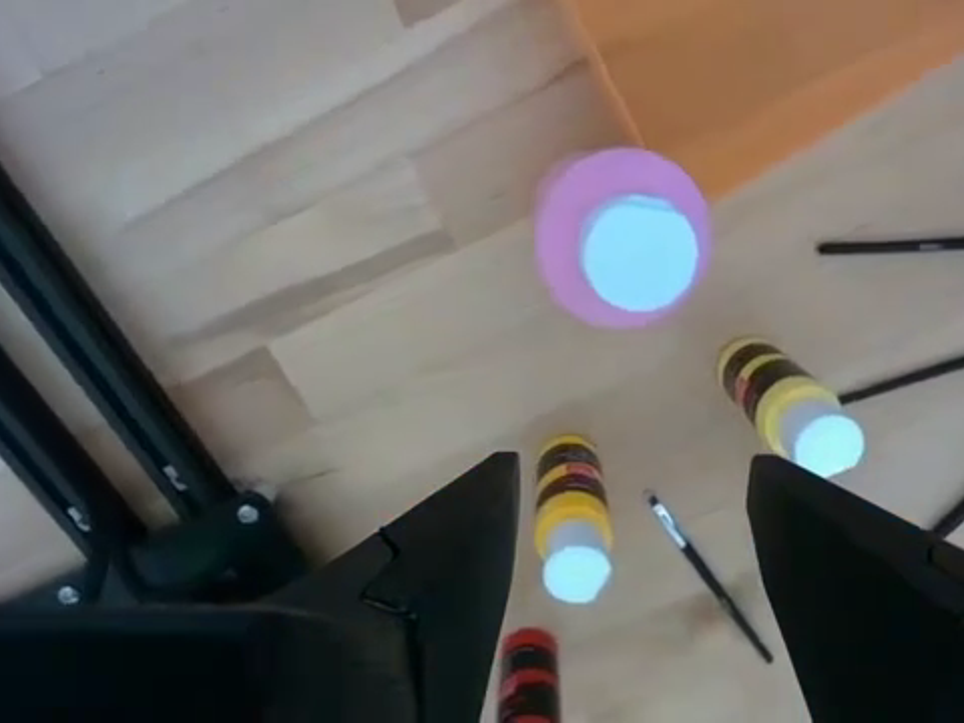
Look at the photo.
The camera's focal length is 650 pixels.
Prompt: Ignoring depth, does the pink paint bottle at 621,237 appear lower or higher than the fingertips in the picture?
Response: higher

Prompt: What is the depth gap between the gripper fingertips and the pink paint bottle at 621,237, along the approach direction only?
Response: 2.3 in

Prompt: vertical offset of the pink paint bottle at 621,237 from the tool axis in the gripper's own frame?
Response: up: 1.3 in

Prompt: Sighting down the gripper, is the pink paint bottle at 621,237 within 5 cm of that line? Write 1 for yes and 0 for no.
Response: 1

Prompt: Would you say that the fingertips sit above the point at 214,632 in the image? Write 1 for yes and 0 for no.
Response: 1

